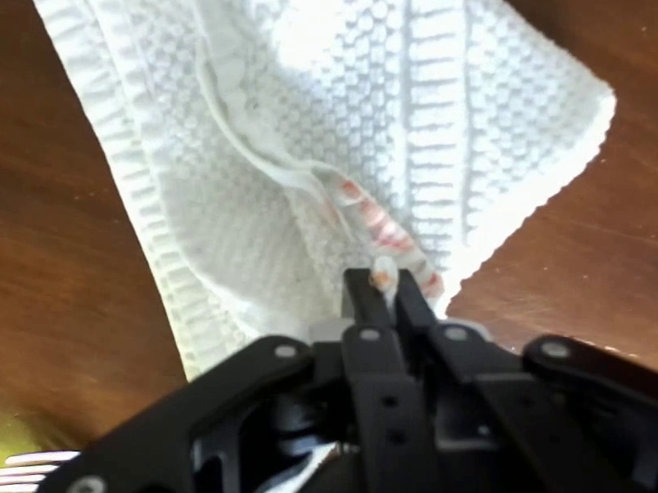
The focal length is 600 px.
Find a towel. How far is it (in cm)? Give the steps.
Pixel: (251, 214)
Endpoints: (113, 176), (512, 8)
Apparent size = sqrt((512 - 113)^2 + (176 - 8)^2) = 433 px
True size ≈ 12.1 cm
Distance from the camera = focal length * true size / apparent size = 600 * 12.1 / 433 = 16.8 cm
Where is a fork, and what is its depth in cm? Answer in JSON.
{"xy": [26, 468], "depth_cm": 23.4}
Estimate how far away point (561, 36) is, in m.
0.18
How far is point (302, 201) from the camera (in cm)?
17.8
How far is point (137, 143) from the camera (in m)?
0.18
